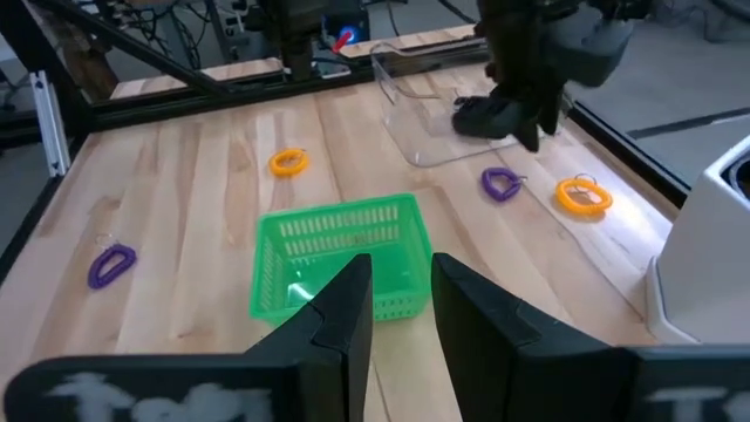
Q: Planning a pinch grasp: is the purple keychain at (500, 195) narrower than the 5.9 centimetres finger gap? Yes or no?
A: Yes
